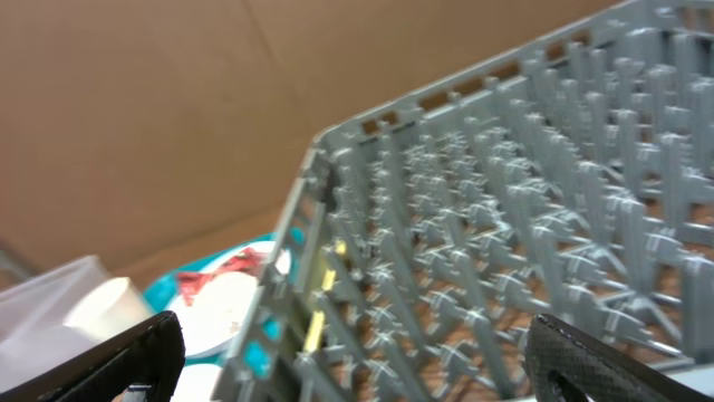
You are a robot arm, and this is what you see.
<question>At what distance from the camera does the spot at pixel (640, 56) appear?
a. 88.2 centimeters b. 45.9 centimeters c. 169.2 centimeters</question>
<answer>b</answer>
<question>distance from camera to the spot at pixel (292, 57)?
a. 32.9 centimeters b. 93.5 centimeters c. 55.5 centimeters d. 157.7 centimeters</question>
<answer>c</answer>
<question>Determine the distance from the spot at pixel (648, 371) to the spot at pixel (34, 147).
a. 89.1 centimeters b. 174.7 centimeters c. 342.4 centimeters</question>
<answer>a</answer>
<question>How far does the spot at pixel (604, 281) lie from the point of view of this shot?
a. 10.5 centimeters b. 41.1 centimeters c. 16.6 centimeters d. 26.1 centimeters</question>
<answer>d</answer>
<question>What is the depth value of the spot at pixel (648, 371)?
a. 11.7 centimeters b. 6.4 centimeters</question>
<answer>b</answer>
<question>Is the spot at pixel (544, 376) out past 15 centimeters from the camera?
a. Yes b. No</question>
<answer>b</answer>
